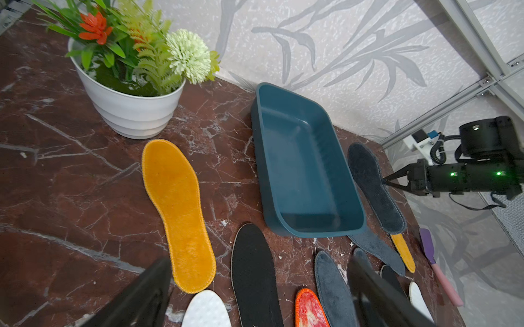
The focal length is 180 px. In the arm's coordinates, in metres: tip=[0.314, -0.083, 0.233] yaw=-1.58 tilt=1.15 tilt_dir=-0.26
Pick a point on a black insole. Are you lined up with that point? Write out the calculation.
Black insole: pixel (253, 279)
Going straight down, the gripper lands at: (182, 287)
Error right in the picture ≈ 0.108 m
Error up in the picture ≈ 0.012 m
Picture right, in the arm's axes = (cos(yaw), sin(yaw)) = (cos(-1.58), sin(-1.58)) = (-0.009, -1.000)
Picture up, in the arm's axes = (-sin(yaw), cos(yaw)) = (1.000, -0.009)
Move = error right · picture right + error up · picture up = 0.108 · (-0.009, -1.000) + 0.012 · (1.000, -0.009) = (0.011, -0.108) m
Goal = tip + move = (0.314, -0.083) + (0.011, -0.108) = (0.325, -0.191) m
Distance to move = √(0.011² + (-0.108)²) = 0.109 m
Lined up (within 0.02 m)? 0.109 ≥ 0.02, so no
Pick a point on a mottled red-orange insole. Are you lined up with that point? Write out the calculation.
Mottled red-orange insole: pixel (310, 316)
Going straight down, the gripper lands at: (182, 287)
Error right in the picture ≈ 0.219 m
Error up in the picture ≈ -0.034 m
Picture right, in the arm's axes = (cos(yaw), sin(yaw)) = (cos(-1.58), sin(-1.58)) = (-0.009, -1.000)
Picture up, in the arm's axes = (-sin(yaw), cos(yaw)) = (1.000, -0.009)
Move = error right · picture right + error up · picture up = 0.219 · (-0.009, -1.000) + (-0.034) · (1.000, -0.009) = (-0.036, -0.219) m
Goal = tip + move = (0.314, -0.083) + (-0.036, -0.219) = (0.278, -0.302) m
Distance to move = √((-0.036)² + (-0.219)²) = 0.222 m
Lined up (within 0.02 m)? 0.222 ≥ 0.02, so no
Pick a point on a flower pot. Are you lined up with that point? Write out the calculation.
Flower pot: pixel (137, 116)
Going straight down, the gripper lands at: (182, 287)
Error right in the picture ≈ -0.117 m
Error up in the picture ≈ 0.180 m
Picture right, in the arm's axes = (cos(yaw), sin(yaw)) = (cos(-1.58), sin(-1.58)) = (-0.009, -1.000)
Picture up, in the arm's axes = (-sin(yaw), cos(yaw)) = (1.000, -0.009)
Move = error right · picture right + error up · picture up = -0.117 · (-0.009, -1.000) + 0.180 · (1.000, -0.009) = (0.181, 0.115) m
Goal = tip + move = (0.314, -0.083) + (0.181, 0.115) = (0.495, 0.032) m
Distance to move = √(0.181² + 0.115²) = 0.214 m
Lined up (within 0.02 m)? 0.214 ≥ 0.02, so no
